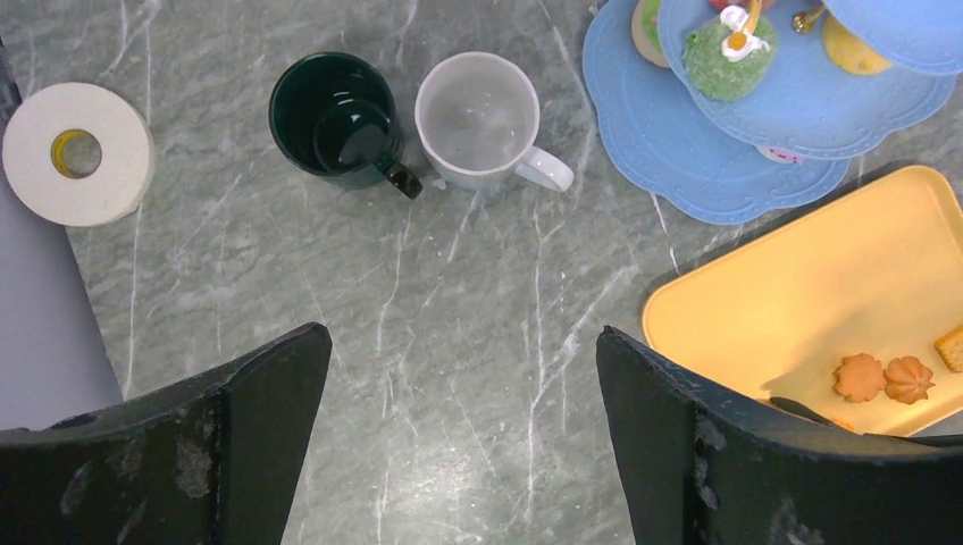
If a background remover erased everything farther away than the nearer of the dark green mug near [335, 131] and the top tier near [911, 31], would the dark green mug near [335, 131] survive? No.
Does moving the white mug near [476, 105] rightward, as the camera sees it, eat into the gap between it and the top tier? Yes.
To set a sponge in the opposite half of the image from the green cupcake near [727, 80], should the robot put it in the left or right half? Left.
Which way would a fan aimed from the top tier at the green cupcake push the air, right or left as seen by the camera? Left.
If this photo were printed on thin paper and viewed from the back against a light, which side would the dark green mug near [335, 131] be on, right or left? Right.
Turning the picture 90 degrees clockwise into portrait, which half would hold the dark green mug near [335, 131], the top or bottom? Top.
